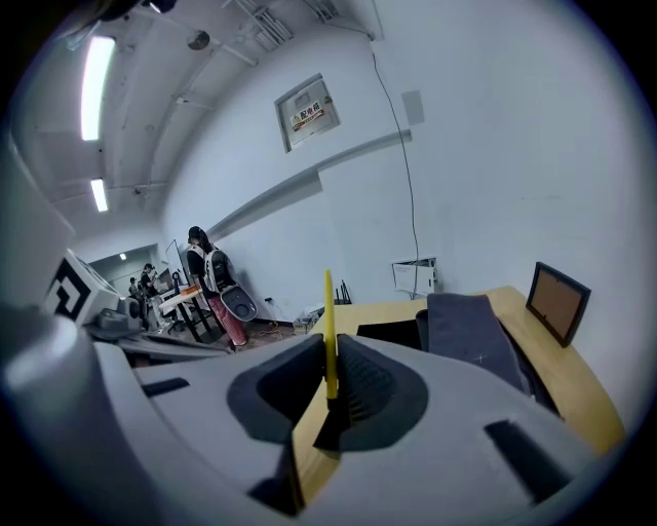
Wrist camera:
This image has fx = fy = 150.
Q1. Looking at this photo, what's the depth of point 318,269?
A1. The camera is 1341 mm from point 318,269.

Q2. which one is more distant point 423,343 or point 412,311
A2. Point 412,311 is further away.

Q3. Guess how far point 340,238 is from the lens.
A3. That's 1108 mm.

